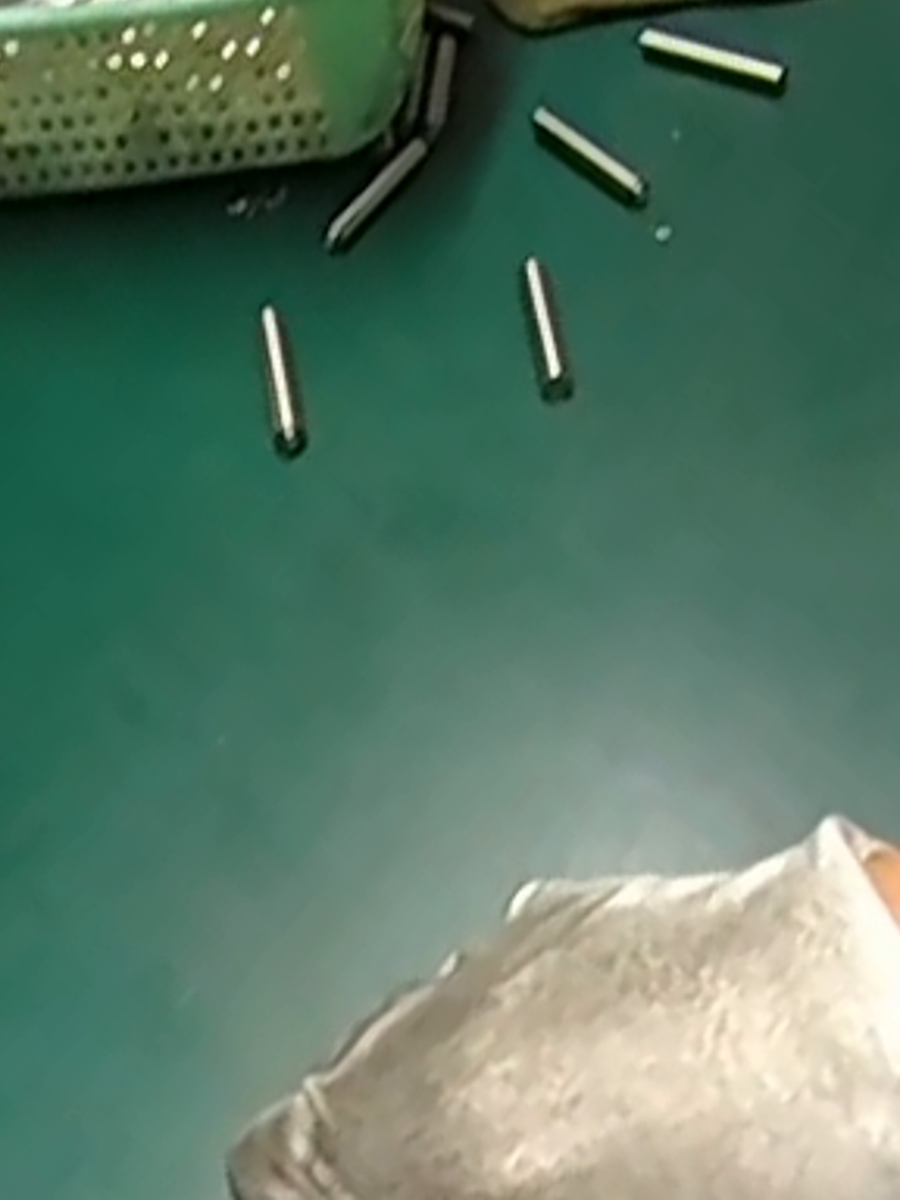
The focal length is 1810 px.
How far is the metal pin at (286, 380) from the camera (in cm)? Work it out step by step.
Edge pixels: (275, 305), (292, 458)
Actual span: about 3.9 cm
Span in the image = sqrt((292 - 275)^2 + (458 - 305)^2) = 154 px
Distance from the camera = focal length * actual span / span in the image = 1810 * 3.9 / 154 = 45.8 cm
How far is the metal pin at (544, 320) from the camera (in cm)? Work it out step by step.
Edge pixels: (531, 255), (560, 401)
Actual span: about 3.8 cm
Span in the image = sqrt((560 - 531)^2 + (401 - 255)^2) = 149 px
Distance from the camera = focal length * actual span / span in the image = 1810 * 3.8 / 149 = 46.2 cm
